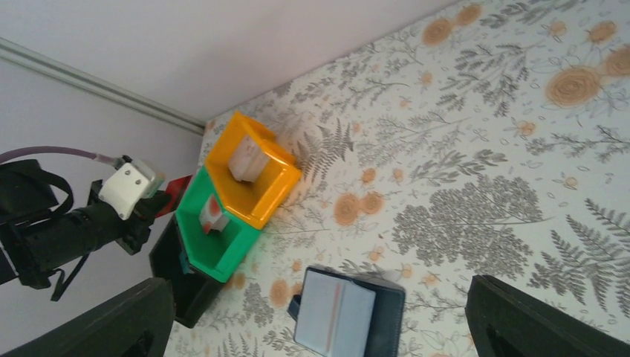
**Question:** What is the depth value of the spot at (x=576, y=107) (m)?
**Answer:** about 0.293 meters

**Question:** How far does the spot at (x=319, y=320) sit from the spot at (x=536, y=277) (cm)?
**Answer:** about 25.2 centimeters

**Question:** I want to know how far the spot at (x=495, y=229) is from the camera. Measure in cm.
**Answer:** about 31.3 centimeters

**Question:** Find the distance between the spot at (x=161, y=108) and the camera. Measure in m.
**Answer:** about 0.761 meters

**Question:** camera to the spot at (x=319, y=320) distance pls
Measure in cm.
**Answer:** about 41.4 centimeters

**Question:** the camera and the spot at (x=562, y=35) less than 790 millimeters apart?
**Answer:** yes

